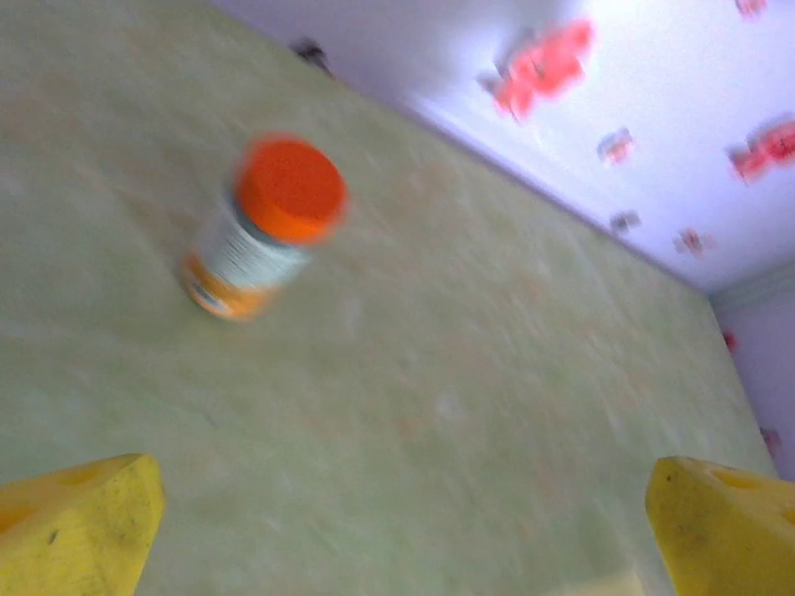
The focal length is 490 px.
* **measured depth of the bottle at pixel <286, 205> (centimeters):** 22.1
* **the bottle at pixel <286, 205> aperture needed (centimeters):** 5.1
